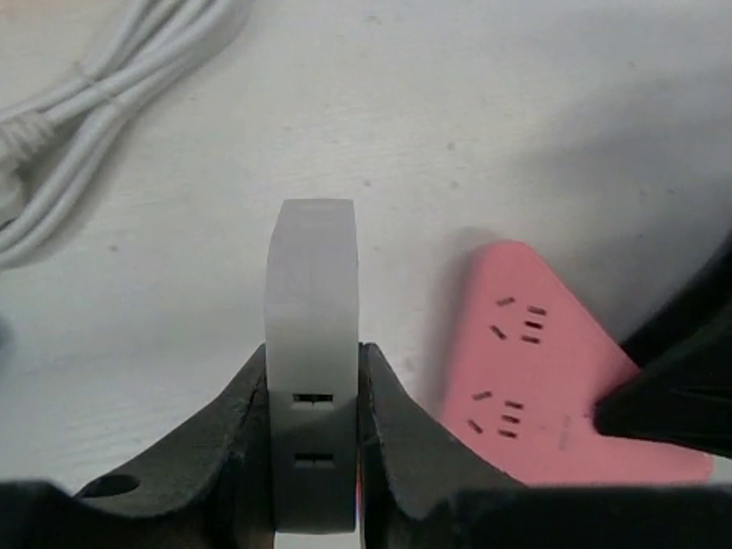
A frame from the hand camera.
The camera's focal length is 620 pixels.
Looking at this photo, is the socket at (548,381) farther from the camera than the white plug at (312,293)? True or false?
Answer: true
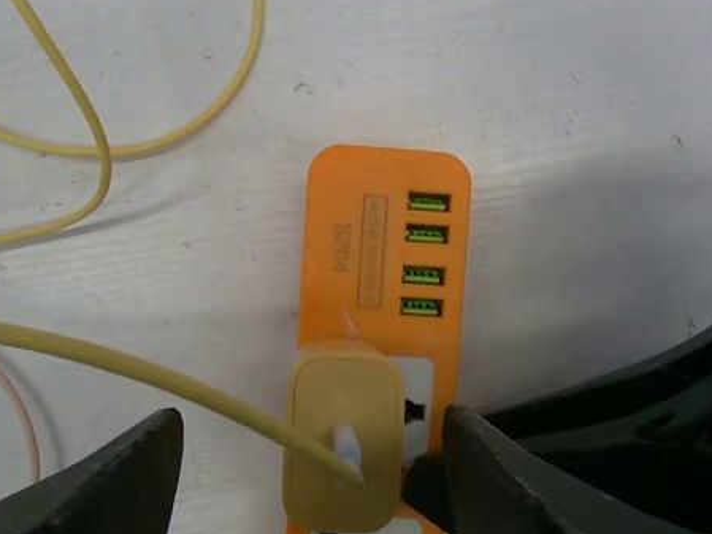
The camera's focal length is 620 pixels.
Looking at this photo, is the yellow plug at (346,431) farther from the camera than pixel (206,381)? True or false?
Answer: false
